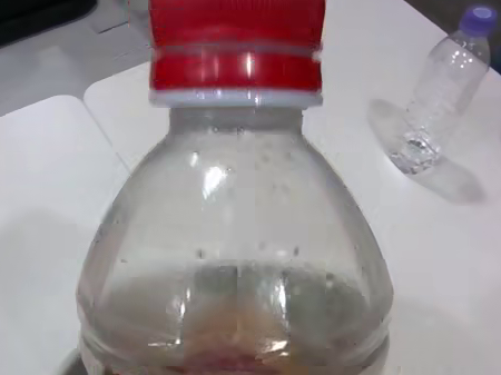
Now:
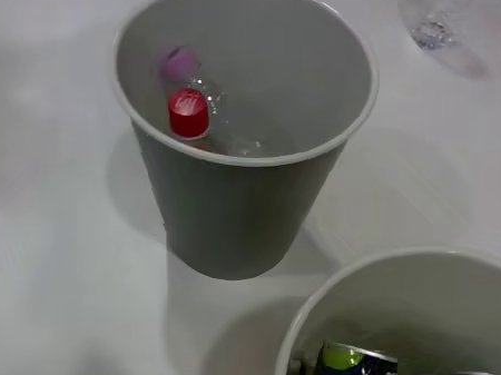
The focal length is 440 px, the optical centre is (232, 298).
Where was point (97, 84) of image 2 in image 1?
[30, 300]
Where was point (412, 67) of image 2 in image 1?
[398, 202]
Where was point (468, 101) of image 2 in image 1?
[469, 238]
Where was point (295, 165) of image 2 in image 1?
out of view
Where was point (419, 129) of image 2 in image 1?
[421, 291]
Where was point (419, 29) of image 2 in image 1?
[397, 152]
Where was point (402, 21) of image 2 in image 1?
[375, 140]
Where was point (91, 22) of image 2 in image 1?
[14, 210]
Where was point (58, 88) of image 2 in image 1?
out of view
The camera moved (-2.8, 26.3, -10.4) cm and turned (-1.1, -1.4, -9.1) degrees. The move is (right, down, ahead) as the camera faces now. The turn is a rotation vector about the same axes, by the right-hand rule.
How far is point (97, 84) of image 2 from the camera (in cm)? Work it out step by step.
Same point in image 1: (30, 300)
Lens distortion: small
Corrected for the turn = (30, 300) rotated by (1.1, 1.4, 9.1) degrees = (46, 261)
Disparity in y = 261 - 84 = 177 px
Pixels from centre = 261 - 298 = -37 px
Depth = (focal length × move down - pixels from centre × move ahead) / disparity = (440 × 26.3 - (-37) × (-10.4)) / 177 = (11572 - 384.8) / 177 = 11187.2 / 177 = 63.2 cm
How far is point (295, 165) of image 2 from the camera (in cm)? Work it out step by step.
Same point in image 1: out of view, so can't triangulate
Depth ≈ 30.1 cm
